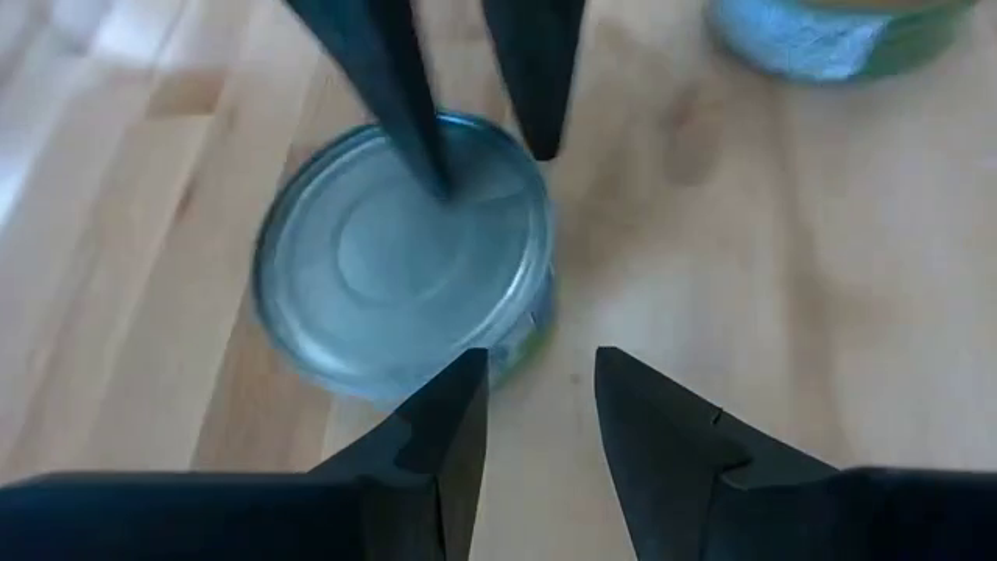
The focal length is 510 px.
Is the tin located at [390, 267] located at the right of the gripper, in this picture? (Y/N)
N.
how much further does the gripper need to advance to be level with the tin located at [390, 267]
1.4in from the fingertips.
